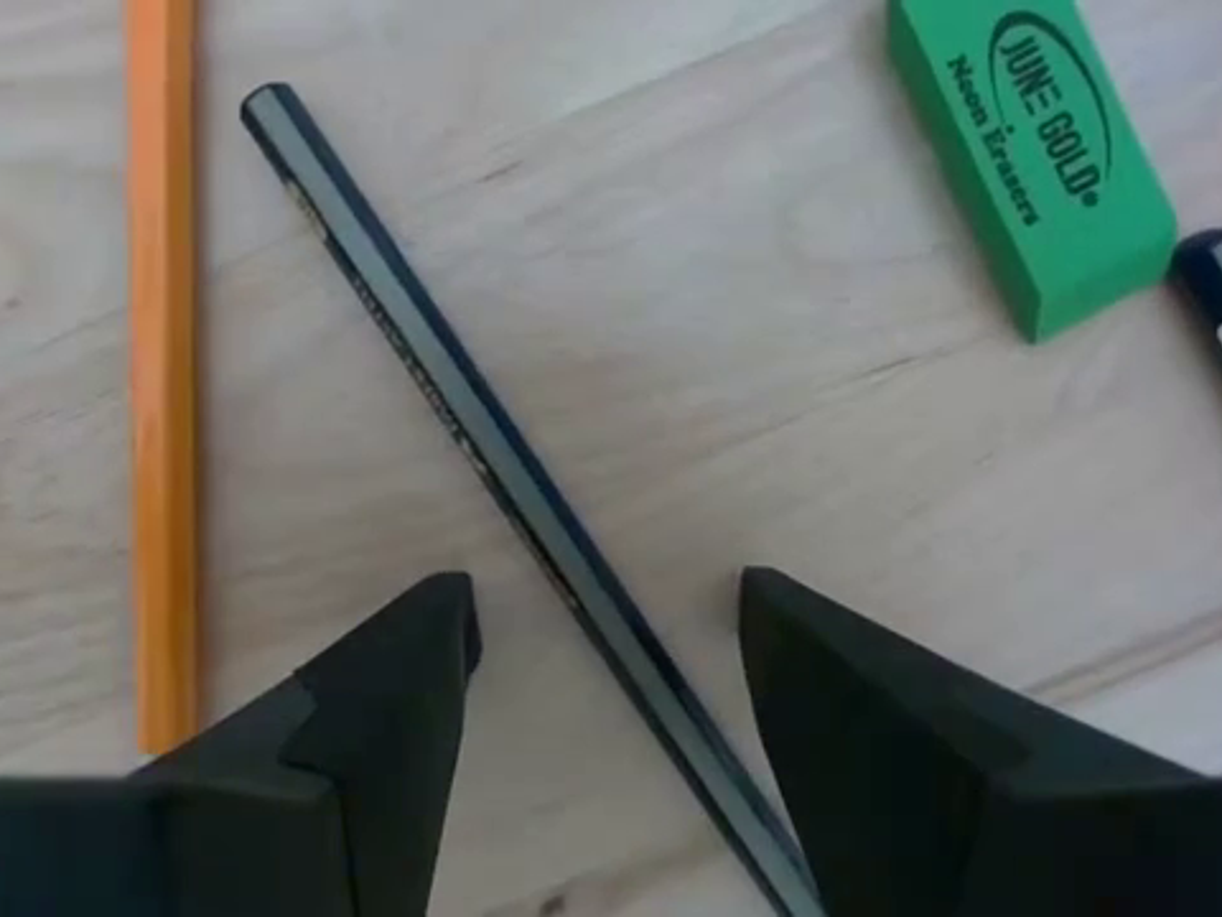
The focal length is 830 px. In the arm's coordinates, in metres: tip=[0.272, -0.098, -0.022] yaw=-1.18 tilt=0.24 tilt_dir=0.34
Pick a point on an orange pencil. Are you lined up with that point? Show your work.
Orange pencil: at (164, 383)
Going straight down, the gripper lands at: (607, 609)
Offset right in the picture ≈ -0.051 m
Offset up in the picture ≈ 0.031 m
Picture right, in the arm's axes = (cos(yaw), sin(yaw)) = (cos(-1.18), sin(-1.18)) = (0.381, -0.925)
Picture up, in the arm's axes = (-sin(yaw), cos(yaw)) = (0.925, 0.381)
Move = offset right × picture right + offset up × picture up = -0.051 × (0.381, -0.925) + 0.031 × (0.925, 0.381) = (0.009, 0.059) m
New position = tip + move = (0.272, -0.098) + (0.009, 0.059) = (0.281, -0.039) m
Distance to move = √(0.009² + 0.059²) = 0.060 m
Lined up (within 0.02 m)? 0.060 ≥ 0.02, so no
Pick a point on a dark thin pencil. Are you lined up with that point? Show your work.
Dark thin pencil: at (449, 408)
Going straight down, the gripper lands at: (607, 609)
Offset right in the picture ≈ -0.019 m
Offset up in the picture ≈ 0.027 m
Picture right, in the arm's axes = (cos(yaw), sin(yaw)) = (cos(-1.18), sin(-1.18)) = (0.381, -0.925)
Picture up, in the arm's axes = (-sin(yaw), cos(yaw)) = (0.925, 0.381)
Move = offset right × picture right + offset up × picture up = -0.019 × (0.381, -0.925) + 0.027 × (0.925, 0.381) = (0.018, 0.028) m
New position = tip + move = (0.272, -0.098) + (0.018, 0.028) = (0.290, -0.070) m
Distance to move = √(0.018² + 0.028²) = 0.033 m
Lined up (within 0.02 m)? 0.033 ≥ 0.02, so no
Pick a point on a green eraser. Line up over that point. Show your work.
Green eraser: at (1034, 154)
Going straight down, the gripper lands at: (607, 609)
Offset right in the picture ≈ 0.044 m
Offset up in the picture ≈ 0.053 m
Picture right, in the arm's axes = (cos(yaw), sin(yaw)) = (cos(-1.18), sin(-1.18)) = (0.381, -0.925)
Picture up, in the arm's axes = (-sin(yaw), cos(yaw)) = (0.925, 0.381)
Move = offset right × picture right + offset up × picture up = 0.044 × (0.381, -0.925) + 0.053 × (0.925, 0.381) = (0.066, -0.021) m
New position = tip + move = (0.272, -0.098) + (0.066, -0.021) = (0.338, -0.119) m
Distance to move = √(0.066² + (-0.021)²) = 0.069 m
Already lined up (within 0.02 m)? 0.069 ≥ 0.02, so no
